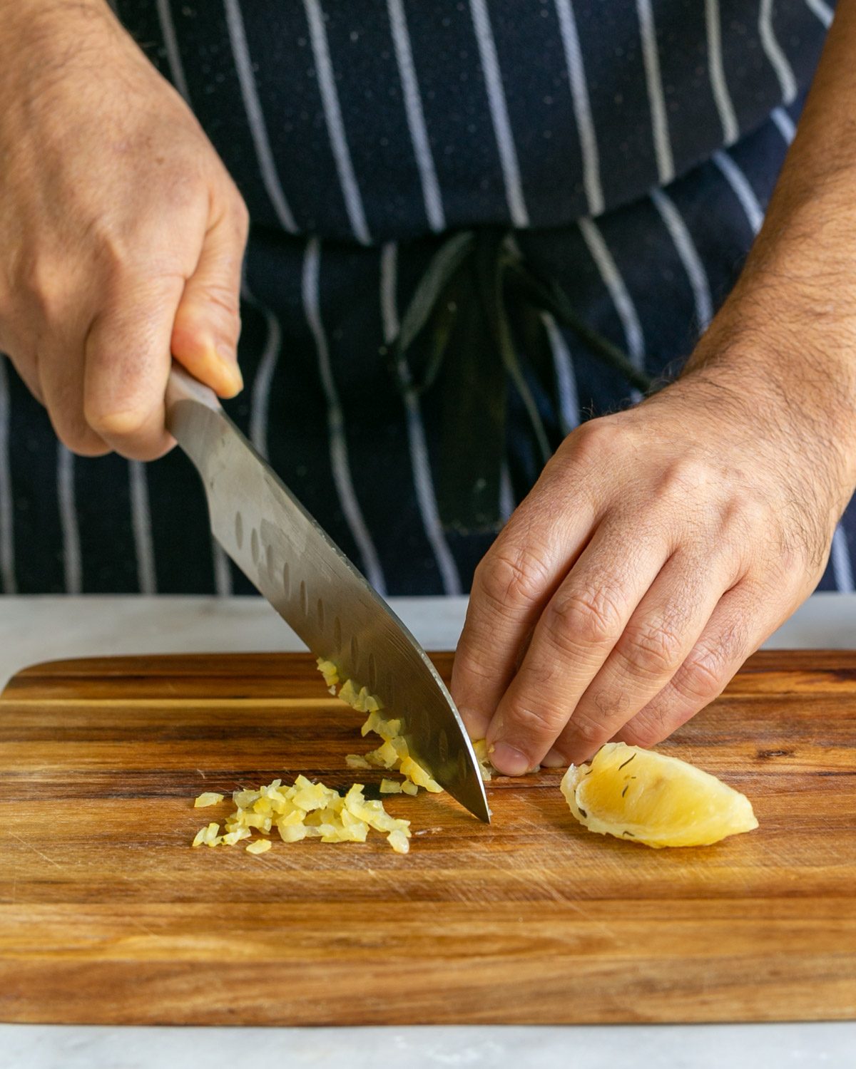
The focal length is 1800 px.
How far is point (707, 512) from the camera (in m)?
0.536
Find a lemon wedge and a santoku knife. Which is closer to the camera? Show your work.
Lemon wedge: at (654, 799), depth ~ 51.4 cm
Santoku knife: at (320, 587), depth ~ 57.8 cm
Compare the depths: 51.4 < 57.8
Closer: lemon wedge
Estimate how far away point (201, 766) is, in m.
0.567
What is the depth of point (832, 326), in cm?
59.9
